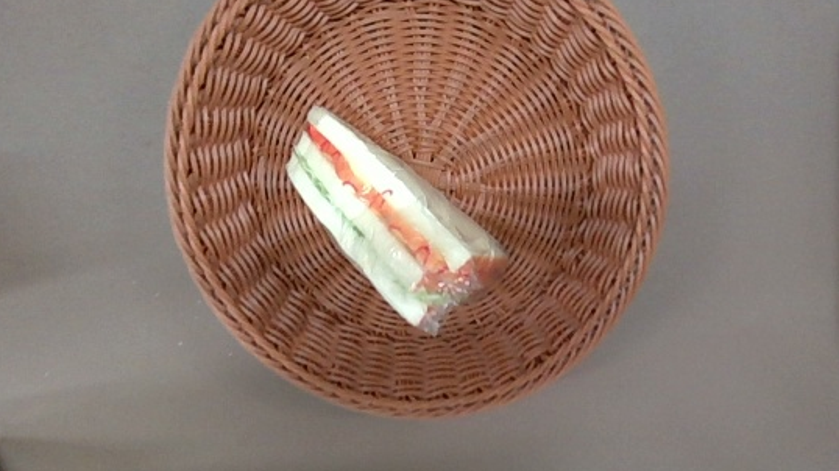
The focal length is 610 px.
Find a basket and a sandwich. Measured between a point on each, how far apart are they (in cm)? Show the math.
Basket: at (582, 134), depth ≈ 38.4 cm
Sandwich: at (395, 236), depth ≈ 30.6 cm
Offset in the image plane ≈ 13.3 cm
Depth offset = 38.4 - 30.6 = 7.8 cm
Total distance = sqrt(offset in the image plane^2 + depth offset^2) = sqrt(13.3^2 + 7.8^2) = 15.4 cm
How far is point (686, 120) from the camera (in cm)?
39.5
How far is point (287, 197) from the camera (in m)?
0.39
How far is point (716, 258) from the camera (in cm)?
42.6
